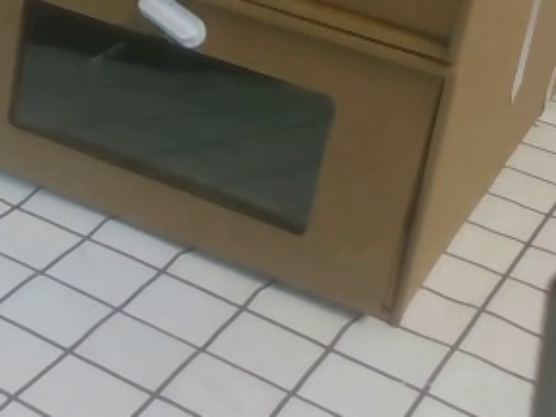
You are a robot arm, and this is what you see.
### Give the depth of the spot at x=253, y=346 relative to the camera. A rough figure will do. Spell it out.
twenty-one inches

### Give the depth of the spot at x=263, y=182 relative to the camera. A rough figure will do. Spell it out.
twenty-two inches

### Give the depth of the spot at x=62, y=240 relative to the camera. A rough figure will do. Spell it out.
twenty-three inches

